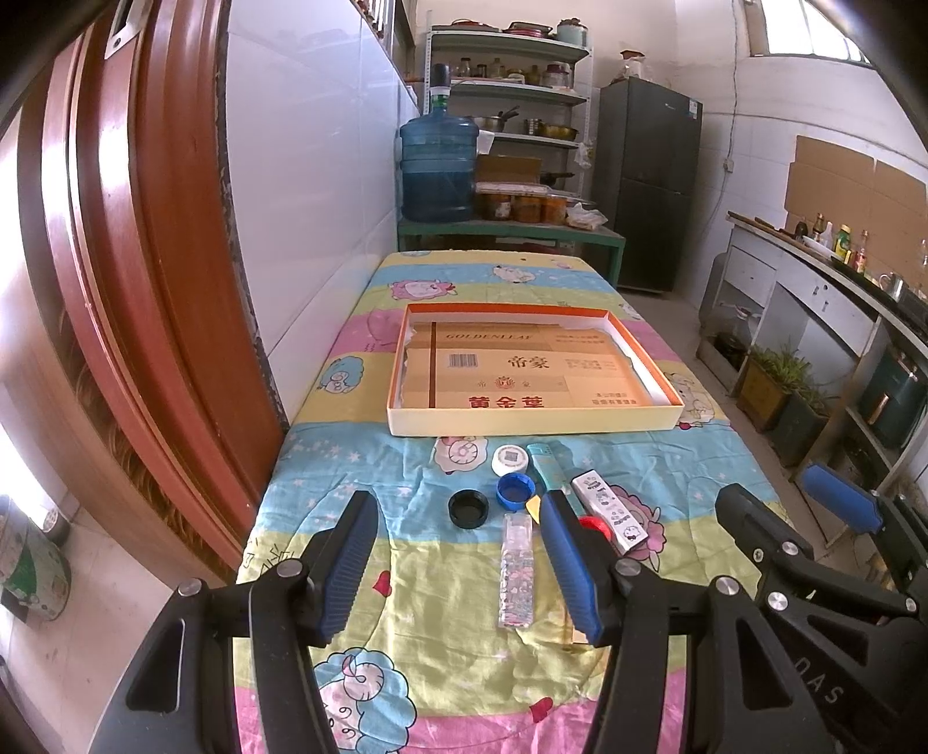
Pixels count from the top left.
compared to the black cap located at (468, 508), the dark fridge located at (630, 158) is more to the right in this shot.
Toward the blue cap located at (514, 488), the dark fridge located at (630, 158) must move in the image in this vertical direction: down.
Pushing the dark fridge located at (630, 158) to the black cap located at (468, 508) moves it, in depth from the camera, closer
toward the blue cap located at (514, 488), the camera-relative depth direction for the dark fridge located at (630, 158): closer
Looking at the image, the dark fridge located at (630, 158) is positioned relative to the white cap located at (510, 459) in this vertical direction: up.
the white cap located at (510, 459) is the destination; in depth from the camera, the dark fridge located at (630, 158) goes closer
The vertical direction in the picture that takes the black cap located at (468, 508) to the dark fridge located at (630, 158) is up.
